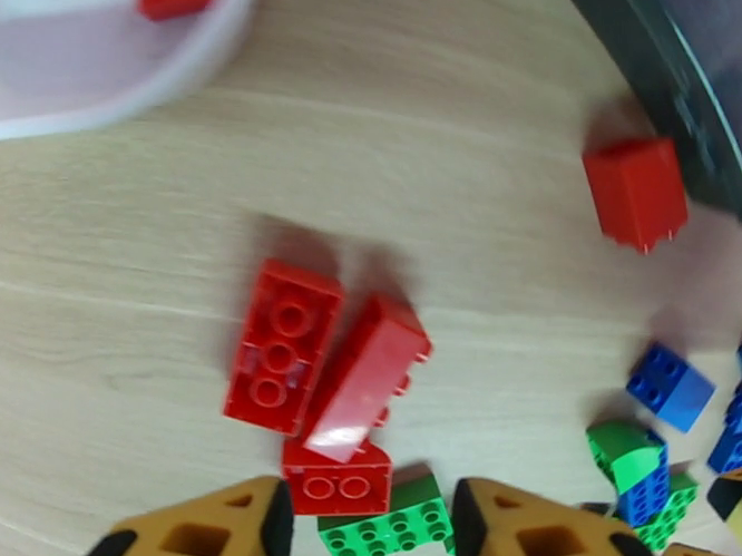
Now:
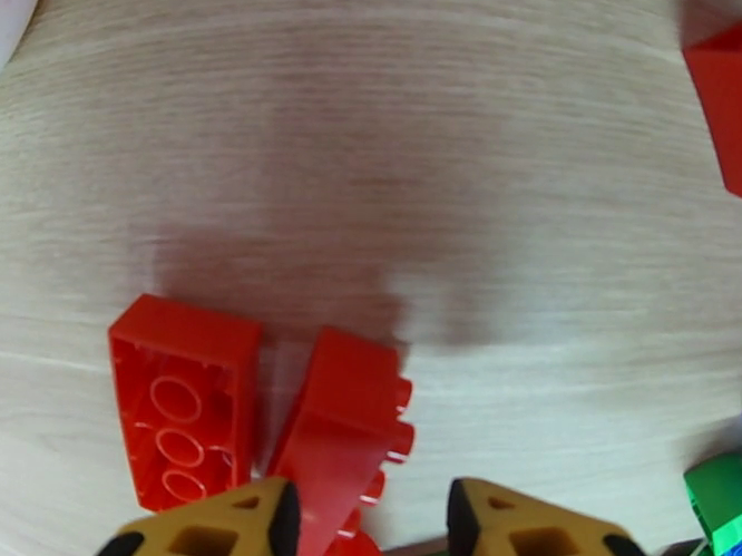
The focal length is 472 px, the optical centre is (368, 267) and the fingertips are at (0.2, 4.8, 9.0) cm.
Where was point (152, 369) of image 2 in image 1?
[279, 298]
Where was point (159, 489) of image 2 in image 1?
[245, 398]
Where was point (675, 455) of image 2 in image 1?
[579, 411]
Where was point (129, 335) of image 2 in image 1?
[274, 273]
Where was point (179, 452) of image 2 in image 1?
[276, 364]
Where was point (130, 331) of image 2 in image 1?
[274, 270]
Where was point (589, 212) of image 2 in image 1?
[524, 239]
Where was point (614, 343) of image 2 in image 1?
[534, 319]
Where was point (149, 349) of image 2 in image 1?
[287, 282]
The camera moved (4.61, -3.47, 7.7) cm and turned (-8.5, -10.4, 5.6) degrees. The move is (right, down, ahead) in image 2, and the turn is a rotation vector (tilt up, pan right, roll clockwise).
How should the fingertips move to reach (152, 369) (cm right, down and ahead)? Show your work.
In image 1: (279, 298)
Lens distortion: too large to triangulate
Estimated depth ~ 9.8 cm
Right of the camera ~ -5.0 cm
Down from the camera ~ 2.4 cm
Offset = (right, down, depth) - fingertips = (-5.0, 2.4, 9.8) - (0.2, 4.8, 9.0) = (-5.2, -2.4, 0.8) cm
If I closed now, would that point be between the fingertips? no
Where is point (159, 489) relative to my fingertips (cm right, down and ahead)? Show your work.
In image 1: (245, 398)
Lens distortion: too large to triangulate
Estimated depth ~ 11.1 cm
Right of the camera ~ -5.9 cm
Down from the camera ~ 6.3 cm
Offset = (right, down, depth) - fingertips = (-5.9, 6.3, 11.1) - (0.2, 4.8, 9.0) = (-6.1, 1.5, 2.1) cm
If I closed now, would that point be between the fingertips? no
